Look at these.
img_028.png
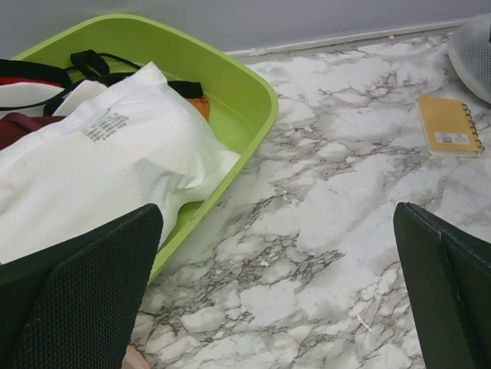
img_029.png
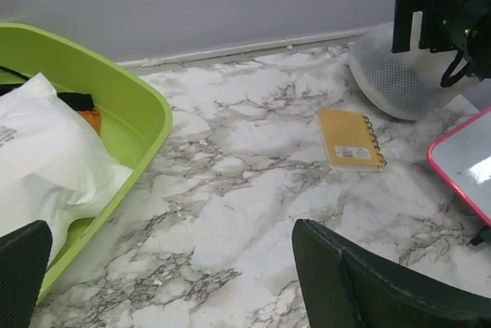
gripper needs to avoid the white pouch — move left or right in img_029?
right
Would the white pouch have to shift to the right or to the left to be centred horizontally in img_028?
right
